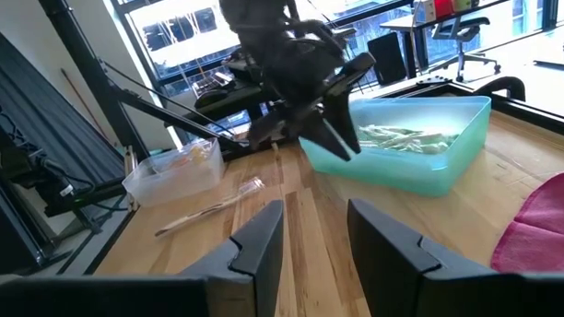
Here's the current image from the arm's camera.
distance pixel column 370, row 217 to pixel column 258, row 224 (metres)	0.03
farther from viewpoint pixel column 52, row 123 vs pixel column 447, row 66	pixel column 447, row 66
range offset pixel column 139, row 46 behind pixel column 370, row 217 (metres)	3.31
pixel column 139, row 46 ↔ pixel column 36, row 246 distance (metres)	2.22
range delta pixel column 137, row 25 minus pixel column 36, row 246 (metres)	0.94
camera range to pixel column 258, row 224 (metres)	0.08
